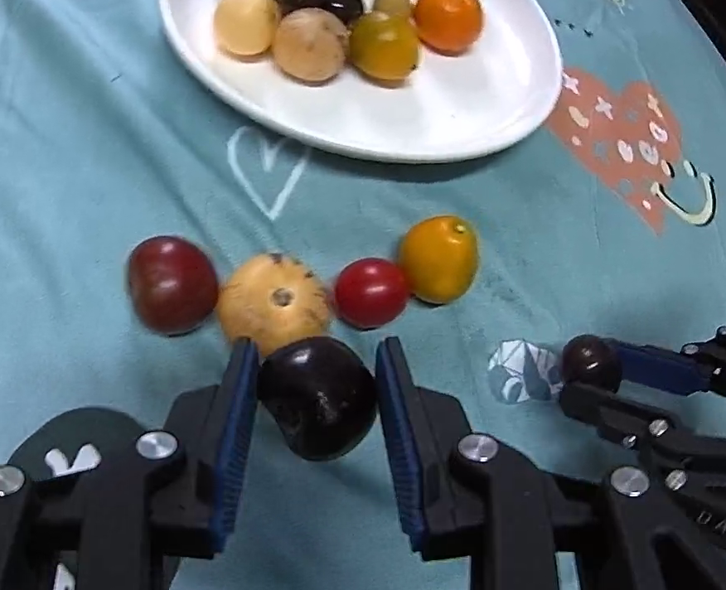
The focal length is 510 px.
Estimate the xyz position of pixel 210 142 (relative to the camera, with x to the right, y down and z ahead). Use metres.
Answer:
(-0.076, -0.075, 0.237)

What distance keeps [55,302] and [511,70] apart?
0.297 meters

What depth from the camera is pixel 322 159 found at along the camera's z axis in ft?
0.801

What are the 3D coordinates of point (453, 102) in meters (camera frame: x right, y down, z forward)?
(0.055, -0.111, 0.281)

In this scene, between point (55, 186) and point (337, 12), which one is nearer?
point (55, 186)

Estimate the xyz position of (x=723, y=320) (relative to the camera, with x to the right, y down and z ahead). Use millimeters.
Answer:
(252, 28, 291)

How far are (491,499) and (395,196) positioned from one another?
0.195m

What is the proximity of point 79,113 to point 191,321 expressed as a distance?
0.134 metres

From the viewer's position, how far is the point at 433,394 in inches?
4.08

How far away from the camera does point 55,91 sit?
22.3 cm

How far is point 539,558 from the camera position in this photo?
6.0 cm

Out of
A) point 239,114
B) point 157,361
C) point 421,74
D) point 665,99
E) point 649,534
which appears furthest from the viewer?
point 665,99

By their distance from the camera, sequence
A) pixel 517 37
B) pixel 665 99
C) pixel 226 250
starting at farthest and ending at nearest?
pixel 665 99 → pixel 517 37 → pixel 226 250

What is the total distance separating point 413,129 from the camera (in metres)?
0.265

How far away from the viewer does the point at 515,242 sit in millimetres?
264

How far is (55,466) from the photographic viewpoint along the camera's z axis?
16.9 cm

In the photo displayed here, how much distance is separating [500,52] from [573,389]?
0.752 feet

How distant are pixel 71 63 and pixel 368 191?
0.592 feet

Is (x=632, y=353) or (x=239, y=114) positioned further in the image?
(x=239, y=114)

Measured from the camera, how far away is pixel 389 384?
0.106 m

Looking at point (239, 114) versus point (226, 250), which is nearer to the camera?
point (226, 250)

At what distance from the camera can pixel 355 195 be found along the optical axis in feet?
0.806

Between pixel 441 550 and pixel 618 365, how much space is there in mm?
168
